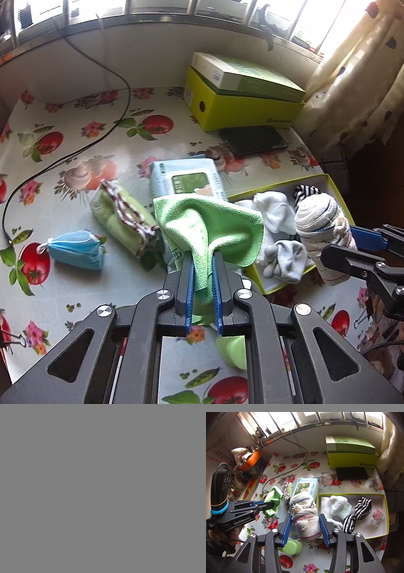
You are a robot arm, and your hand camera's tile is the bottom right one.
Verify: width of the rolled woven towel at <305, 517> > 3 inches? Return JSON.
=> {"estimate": false}
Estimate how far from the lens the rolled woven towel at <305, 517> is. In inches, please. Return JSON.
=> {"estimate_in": 4.1}
